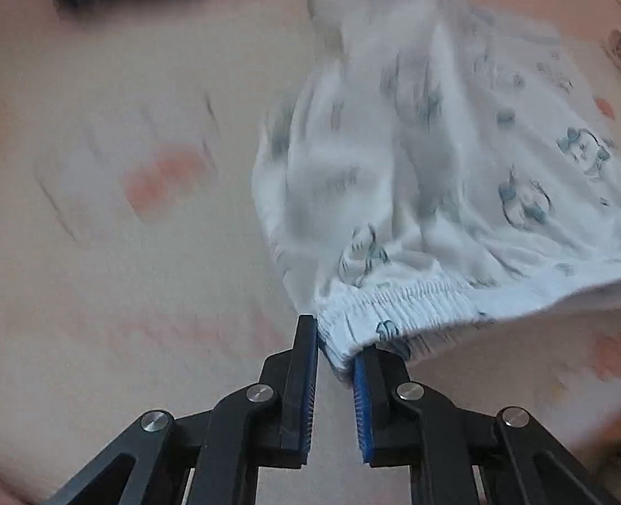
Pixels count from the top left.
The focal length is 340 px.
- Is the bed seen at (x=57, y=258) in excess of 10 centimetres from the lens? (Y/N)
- Y
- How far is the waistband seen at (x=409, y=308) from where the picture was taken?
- about 11 centimetres
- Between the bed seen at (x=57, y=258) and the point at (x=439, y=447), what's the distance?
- about 23 centimetres
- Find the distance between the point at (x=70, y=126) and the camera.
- about 23 centimetres
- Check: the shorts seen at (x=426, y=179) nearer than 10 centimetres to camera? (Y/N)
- N
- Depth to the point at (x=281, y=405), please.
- about 8 centimetres
